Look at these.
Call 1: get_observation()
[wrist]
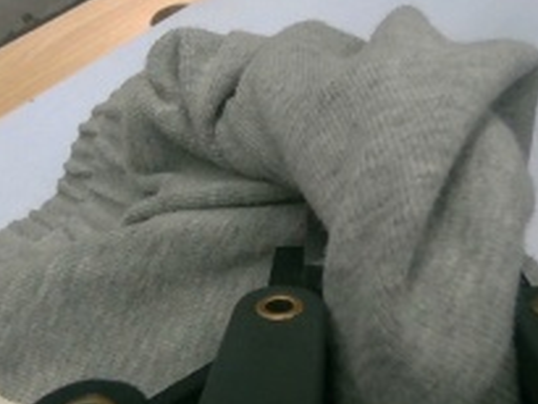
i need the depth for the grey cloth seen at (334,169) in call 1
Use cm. 8.5 cm
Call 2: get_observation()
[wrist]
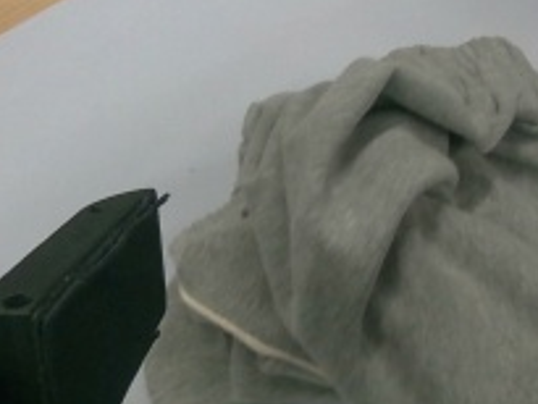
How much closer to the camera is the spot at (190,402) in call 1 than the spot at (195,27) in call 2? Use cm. 30.4 cm
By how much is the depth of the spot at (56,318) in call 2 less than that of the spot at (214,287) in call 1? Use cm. 5.3 cm
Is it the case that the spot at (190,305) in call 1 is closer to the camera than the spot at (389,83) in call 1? no
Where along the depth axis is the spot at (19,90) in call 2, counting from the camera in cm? 36.2 cm
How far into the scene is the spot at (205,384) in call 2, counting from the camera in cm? 25.5 cm
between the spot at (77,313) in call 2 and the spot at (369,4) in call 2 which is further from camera the spot at (369,4) in call 2
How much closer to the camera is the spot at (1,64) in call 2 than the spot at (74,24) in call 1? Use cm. 13.2 cm
